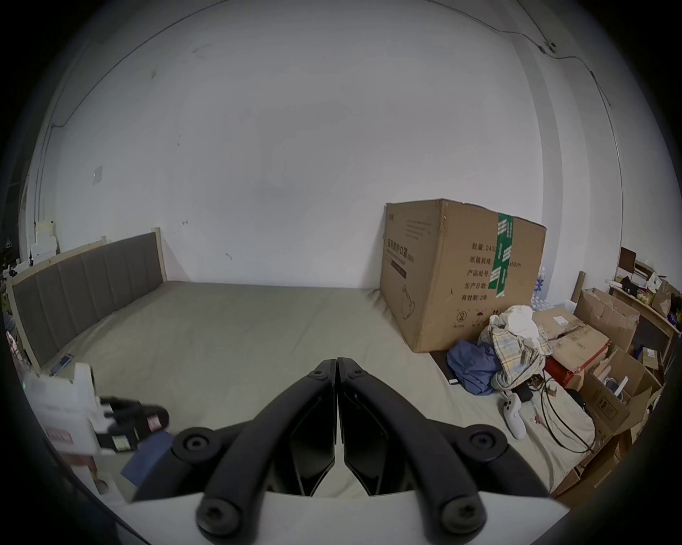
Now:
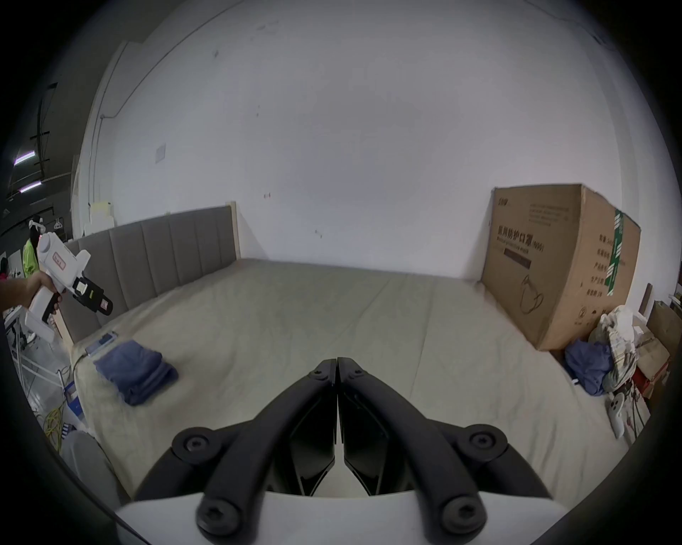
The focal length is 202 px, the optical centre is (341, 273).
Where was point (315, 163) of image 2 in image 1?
[224, 191]
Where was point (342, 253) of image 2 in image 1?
[251, 272]
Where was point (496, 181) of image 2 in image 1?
[390, 197]
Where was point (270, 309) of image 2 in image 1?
[183, 327]
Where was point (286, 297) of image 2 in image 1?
[196, 316]
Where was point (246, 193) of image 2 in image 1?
[168, 219]
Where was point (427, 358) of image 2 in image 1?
[294, 362]
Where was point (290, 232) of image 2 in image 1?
[205, 255]
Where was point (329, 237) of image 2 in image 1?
[238, 259]
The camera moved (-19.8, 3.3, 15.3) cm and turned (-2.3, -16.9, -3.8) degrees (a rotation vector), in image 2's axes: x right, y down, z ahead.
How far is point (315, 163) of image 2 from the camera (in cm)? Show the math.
Match in image 1: (224, 191)
Lens distortion: too large to triangulate
Estimated depth ≈ 98.1 cm
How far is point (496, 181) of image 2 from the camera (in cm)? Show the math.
Match in image 1: (390, 197)
Lens distortion: too large to triangulate
Estimated depth ≈ 76.4 cm
